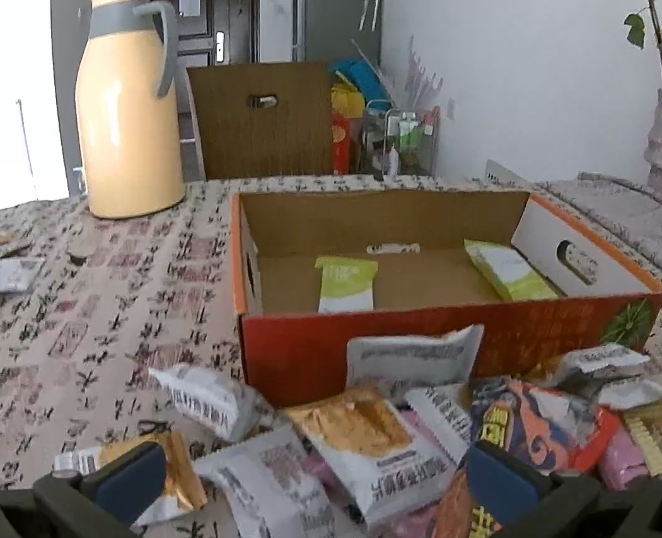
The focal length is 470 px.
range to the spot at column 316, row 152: 1305 millimeters
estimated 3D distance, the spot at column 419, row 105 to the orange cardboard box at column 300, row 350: 2323 millimeters
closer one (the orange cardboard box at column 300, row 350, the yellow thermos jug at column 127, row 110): The orange cardboard box
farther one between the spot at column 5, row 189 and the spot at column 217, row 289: The spot at column 5, row 189
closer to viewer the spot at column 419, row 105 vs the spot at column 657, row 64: The spot at column 657, row 64
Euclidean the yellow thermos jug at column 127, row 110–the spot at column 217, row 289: 291 millimeters
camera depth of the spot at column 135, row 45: 509 millimeters
